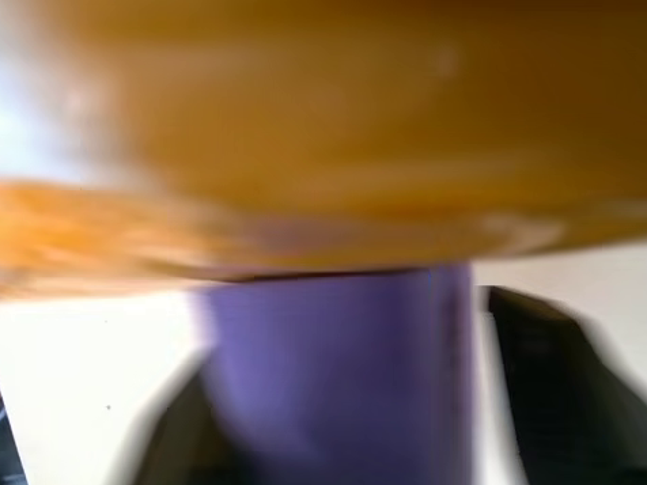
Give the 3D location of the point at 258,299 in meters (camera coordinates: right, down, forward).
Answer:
(-0.008, 0.007, 0.070)

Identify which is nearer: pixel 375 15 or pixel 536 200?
pixel 375 15

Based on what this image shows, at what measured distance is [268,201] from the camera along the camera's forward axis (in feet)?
0.223

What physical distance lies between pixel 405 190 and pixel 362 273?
0.043 feet

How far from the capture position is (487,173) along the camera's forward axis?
75 mm

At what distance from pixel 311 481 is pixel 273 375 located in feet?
0.045

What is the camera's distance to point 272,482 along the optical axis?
6.7cm

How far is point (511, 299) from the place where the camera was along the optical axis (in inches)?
3.75

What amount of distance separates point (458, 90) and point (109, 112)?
40 millimetres

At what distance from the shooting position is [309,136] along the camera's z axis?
63 mm

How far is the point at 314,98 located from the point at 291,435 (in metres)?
0.041

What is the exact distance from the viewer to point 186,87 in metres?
0.059

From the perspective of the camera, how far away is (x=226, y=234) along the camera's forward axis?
0.070m

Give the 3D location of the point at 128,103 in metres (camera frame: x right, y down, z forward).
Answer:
(-0.022, -0.016, 0.061)

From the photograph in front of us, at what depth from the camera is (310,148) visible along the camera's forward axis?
0.063 metres

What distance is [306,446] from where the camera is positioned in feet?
0.216

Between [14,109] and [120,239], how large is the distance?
2.1 centimetres

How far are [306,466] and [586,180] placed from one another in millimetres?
51

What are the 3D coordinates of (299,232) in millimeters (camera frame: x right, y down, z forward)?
(-3, -1, 68)
